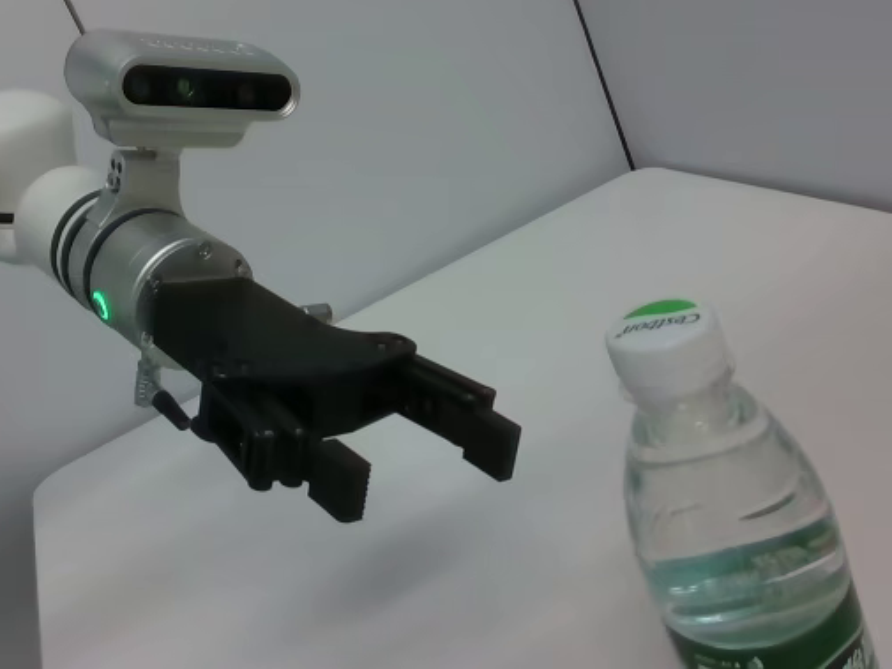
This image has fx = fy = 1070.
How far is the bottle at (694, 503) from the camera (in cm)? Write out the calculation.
Physical span ≈ 5.6 cm
Edges: (629, 523), (812, 470)
Span in the image = √((812 - 629)² + (523 - 470)²) = 191 px
Distance = focal length × physical span / span in the image = 1070 × 5.6 / 191 = 31.4 cm
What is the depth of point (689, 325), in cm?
30.4
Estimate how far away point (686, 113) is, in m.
0.866
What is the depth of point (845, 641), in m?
0.322
